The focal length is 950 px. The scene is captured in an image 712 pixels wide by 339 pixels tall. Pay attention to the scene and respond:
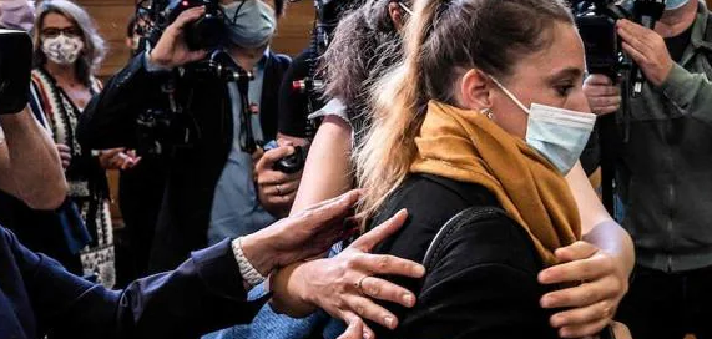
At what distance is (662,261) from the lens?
2.15m

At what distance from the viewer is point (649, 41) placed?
2.06 m

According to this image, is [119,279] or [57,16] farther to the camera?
[119,279]

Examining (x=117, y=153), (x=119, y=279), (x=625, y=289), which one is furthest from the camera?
(x=119, y=279)

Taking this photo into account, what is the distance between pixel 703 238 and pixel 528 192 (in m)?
1.17

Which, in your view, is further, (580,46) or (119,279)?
(119,279)

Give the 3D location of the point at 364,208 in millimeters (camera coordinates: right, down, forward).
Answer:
(12, 54, 1305)

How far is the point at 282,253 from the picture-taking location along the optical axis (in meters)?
1.39

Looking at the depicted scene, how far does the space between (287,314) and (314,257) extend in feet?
0.33

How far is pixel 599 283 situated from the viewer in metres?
1.14

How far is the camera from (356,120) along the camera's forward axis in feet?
4.85

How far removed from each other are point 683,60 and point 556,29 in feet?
3.76

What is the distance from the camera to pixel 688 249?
2131 millimetres

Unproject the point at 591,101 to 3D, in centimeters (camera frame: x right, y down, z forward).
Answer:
(52, -15, 207)

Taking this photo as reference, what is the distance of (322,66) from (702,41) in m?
1.06

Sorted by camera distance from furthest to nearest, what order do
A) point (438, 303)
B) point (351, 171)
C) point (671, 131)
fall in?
point (671, 131), point (351, 171), point (438, 303)

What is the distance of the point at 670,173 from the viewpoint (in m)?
2.21

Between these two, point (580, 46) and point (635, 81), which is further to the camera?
point (635, 81)

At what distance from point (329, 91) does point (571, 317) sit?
2.04ft

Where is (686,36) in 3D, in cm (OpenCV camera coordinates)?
(81, -33, 227)

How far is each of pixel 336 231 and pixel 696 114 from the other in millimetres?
1070

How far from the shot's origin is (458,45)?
1.25m

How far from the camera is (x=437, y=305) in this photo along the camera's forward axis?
1.02 m
